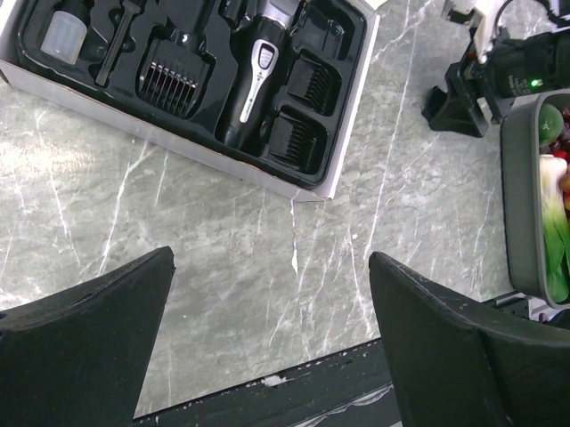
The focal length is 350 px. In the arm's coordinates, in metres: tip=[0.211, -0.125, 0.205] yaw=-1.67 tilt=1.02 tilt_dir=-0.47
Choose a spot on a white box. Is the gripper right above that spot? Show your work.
White box: at (16, 76)
Going straight down, the gripper lands at: (169, 241)
Gap right in the picture ≈ -0.113 m
Gap up in the picture ≈ 0.115 m
Picture right, in the arm's axes = (cos(yaw), sin(yaw)) = (cos(-1.67), sin(-1.67)) = (-0.099, -0.995)
Picture up, in the arm's axes = (-sin(yaw), cos(yaw)) = (0.995, -0.099)
Move = gap right * picture right + gap up * picture up = -0.113 * (-0.099, -0.995) + 0.115 * (0.995, -0.099) = (0.126, 0.101) m
New position = tip + move = (0.211, -0.125) + (0.126, 0.101) = (0.337, -0.024) m
Distance to move = sqrt(0.126^2 + 0.101^2) = 0.161 m
Lined up (within 0.02 m)? 0.161 >= 0.02, so no
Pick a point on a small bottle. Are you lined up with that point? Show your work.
Small bottle: at (66, 33)
Going straight down, the gripper lands at: (169, 241)
Gap right in the picture ≈ -0.085 m
Gap up in the picture ≈ 0.143 m
Picture right, in the arm's axes = (cos(yaw), sin(yaw)) = (cos(-1.67), sin(-1.67)) = (-0.099, -0.995)
Picture up, in the arm's axes = (-sin(yaw), cos(yaw)) = (0.995, -0.099)
Move = gap right * picture right + gap up * picture up = -0.085 * (-0.099, -0.995) + 0.143 * (0.995, -0.099) = (0.151, 0.070) m
New position = tip + move = (0.211, -0.125) + (0.151, 0.070) = (0.362, -0.055) m
Distance to move = sqrt(0.151^2 + 0.070^2) = 0.166 m
Lined up (within 0.02 m)? 0.166 >= 0.02, so no
